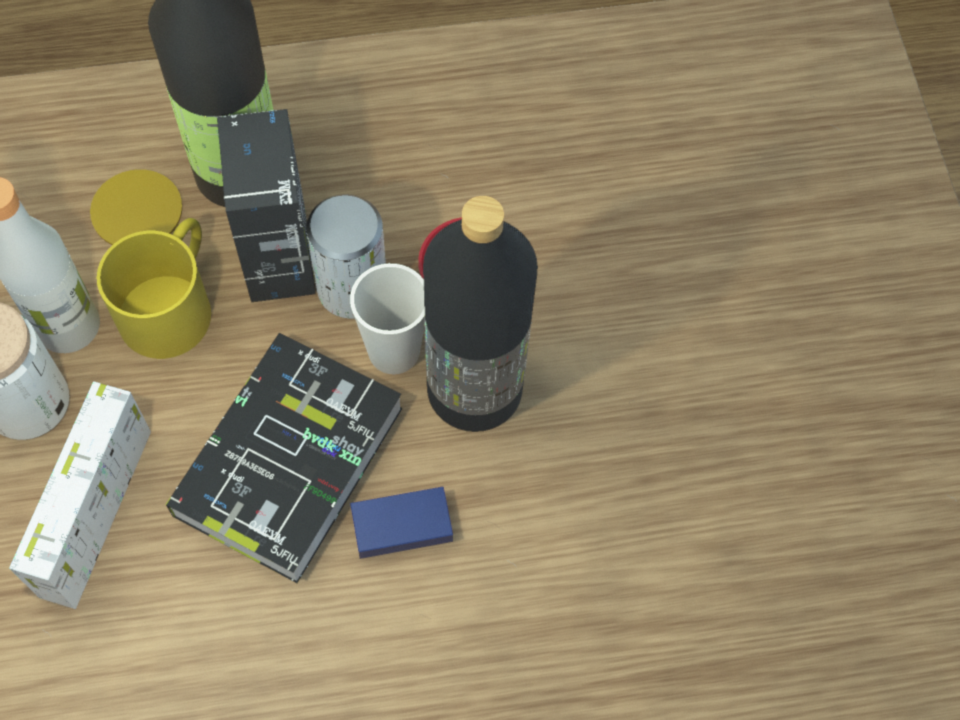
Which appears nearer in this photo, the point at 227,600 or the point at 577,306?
the point at 227,600

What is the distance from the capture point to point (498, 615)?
1.19 meters

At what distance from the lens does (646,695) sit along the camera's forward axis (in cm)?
116.4

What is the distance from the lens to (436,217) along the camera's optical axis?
1352 mm

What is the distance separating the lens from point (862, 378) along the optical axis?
129.0 centimetres

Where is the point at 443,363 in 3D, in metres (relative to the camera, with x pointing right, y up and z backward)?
(-0.030, -0.003, -1.148)

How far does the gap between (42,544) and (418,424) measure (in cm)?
34.1

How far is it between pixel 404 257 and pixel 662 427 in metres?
0.29

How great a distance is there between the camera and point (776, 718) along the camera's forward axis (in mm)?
1159

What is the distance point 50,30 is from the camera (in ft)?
8.45

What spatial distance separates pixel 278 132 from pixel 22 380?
0.30 metres

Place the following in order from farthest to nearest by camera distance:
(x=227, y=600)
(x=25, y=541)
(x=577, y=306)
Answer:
(x=577, y=306)
(x=227, y=600)
(x=25, y=541)

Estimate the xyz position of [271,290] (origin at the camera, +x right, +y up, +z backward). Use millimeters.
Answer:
(-193, 64, -1293)

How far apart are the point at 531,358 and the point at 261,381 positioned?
0.815 ft

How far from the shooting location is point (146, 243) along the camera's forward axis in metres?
1.25

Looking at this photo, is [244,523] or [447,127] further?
[447,127]

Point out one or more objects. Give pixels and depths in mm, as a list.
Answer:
- bottle (478, 317): 1048 mm
- cup (390, 310): 1268 mm

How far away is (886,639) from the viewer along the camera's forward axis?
1.19 meters
